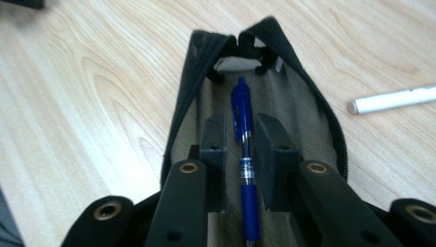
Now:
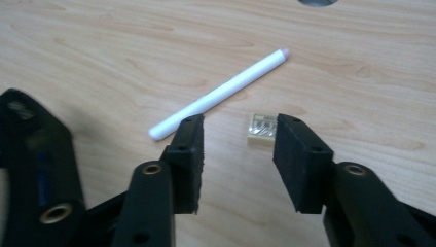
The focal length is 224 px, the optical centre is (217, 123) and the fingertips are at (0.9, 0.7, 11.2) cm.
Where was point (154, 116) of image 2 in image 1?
[352, 86]
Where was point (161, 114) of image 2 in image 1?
[360, 87]
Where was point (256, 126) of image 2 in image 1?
out of view
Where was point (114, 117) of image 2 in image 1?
[310, 69]
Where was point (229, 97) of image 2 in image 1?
out of view
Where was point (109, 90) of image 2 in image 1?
[307, 37]
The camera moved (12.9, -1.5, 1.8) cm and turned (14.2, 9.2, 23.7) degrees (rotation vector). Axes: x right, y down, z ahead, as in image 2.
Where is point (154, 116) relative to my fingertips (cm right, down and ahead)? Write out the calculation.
Same point in image 1: (352, 86)
Lens distortion: small
Corrected for the turn = (352, 86) rotated by (-14.2, -9.2, -23.7) degrees = (292, 102)
Disparity in x = 292 - 154 = 138 px
Pixels from centre = 292 - 217 = 75 px
Depth = (focal length * move right - pixels from centre * move ahead) / disparity = (224 * 12.9 - 75 * 1.8) / 138 = (2889.6 - 135) / 138 = 2754.6 / 138 = 20.0 cm
Right of the camera = (x - centre x) * depth / focal length = (154 - 217) * 20.0 / 224 = -5.6 cm
Down from the camera = (y - centre y) * depth / focal length = (116 - 123) * 20.0 / 224 = -0.6 cm
From the fingertips = (right, down, depth) - fingertips = (-5.6, -0.6, 20.0) - (0.9, 0.7, 11.2) = (-6.5, -1.3, 8.8) cm
If I closed now, would that point be between the fingertips? no
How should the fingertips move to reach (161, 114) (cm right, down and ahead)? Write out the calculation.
Same point in image 1: (360, 87)
Lens distortion: small
Corrected for the turn = (360, 87) rotated by (-14.2, -9.2, -23.7) degrees = (298, 100)
Disparity in x = 298 - 161 = 137 px
Pixels from centre = 298 - 217 = 81 px
Depth = (focal length * move right - pixels from centre * move ahead) / disparity = (224 * 12.9 - 81 * 1.8) / 137 = (2889.6 - 145.8) / 137 = 2743.8 / 137 = 20.0 cm
Right of the camera = (x - centre x) * depth / focal length = (161 - 217) * 20.0 / 224 = -5.0 cm
Down from the camera = (y - centre y) * depth / focal length = (114 - 123) * 20.0 / 224 = -0.8 cm
From the fingertips = (right, down, depth) - fingertips = (-5.0, -0.8, 20.0) - (0.9, 0.7, 11.2) = (-5.9, -1.5, 8.8) cm
If I closed now, would that point be between the fingertips? no
